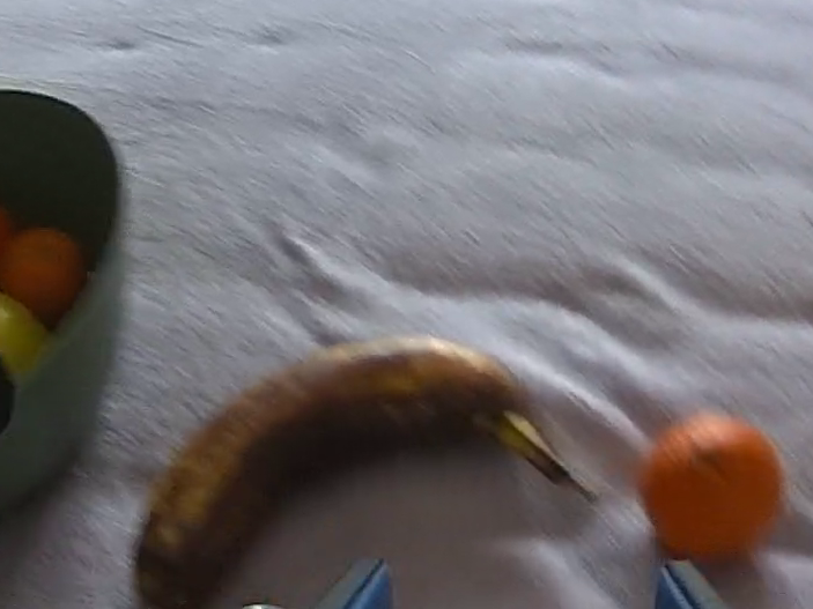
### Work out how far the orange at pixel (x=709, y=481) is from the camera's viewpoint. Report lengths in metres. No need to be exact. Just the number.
0.26

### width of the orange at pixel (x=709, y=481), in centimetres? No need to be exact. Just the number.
5

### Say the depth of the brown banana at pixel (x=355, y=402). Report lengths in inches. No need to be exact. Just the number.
11

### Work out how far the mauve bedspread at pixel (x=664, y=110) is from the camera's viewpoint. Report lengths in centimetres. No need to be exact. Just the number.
47

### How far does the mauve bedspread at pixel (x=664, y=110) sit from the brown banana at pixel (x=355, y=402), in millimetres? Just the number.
282

